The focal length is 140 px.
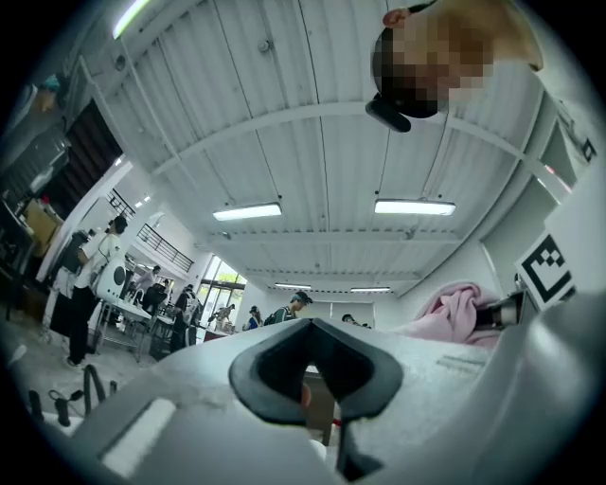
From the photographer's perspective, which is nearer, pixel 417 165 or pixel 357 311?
pixel 417 165

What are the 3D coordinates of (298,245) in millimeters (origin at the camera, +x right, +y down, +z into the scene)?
(-202, 18, 3085)

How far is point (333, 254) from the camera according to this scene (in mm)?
3226

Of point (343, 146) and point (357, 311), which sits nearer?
point (343, 146)

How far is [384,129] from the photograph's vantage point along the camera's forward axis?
114.2 cm

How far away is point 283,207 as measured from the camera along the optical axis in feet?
7.40

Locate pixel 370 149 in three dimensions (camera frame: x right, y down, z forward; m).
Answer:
(0.704, -1.080, 1.354)

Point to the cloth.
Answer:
(454, 312)

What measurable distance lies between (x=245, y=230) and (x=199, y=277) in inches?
224.48

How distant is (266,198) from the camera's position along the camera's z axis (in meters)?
2.11

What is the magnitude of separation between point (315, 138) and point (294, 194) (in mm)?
843

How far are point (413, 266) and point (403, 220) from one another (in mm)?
1994

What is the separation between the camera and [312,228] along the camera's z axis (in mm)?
2612

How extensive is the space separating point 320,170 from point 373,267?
2927mm

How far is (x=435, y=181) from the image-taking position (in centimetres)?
147.3

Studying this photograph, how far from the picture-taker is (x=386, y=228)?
7.834ft

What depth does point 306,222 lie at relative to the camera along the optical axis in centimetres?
248.3
